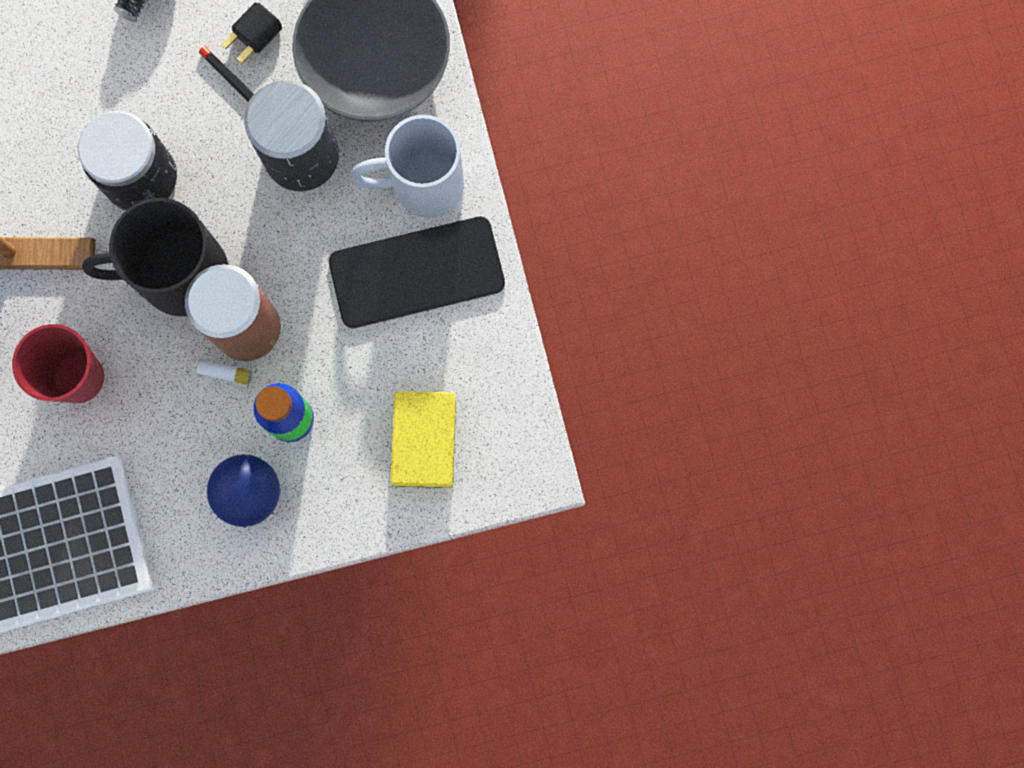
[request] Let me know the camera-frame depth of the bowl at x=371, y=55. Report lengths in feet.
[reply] 4.7
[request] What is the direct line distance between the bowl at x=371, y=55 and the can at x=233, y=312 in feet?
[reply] 1.1
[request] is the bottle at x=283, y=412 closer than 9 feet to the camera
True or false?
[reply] True
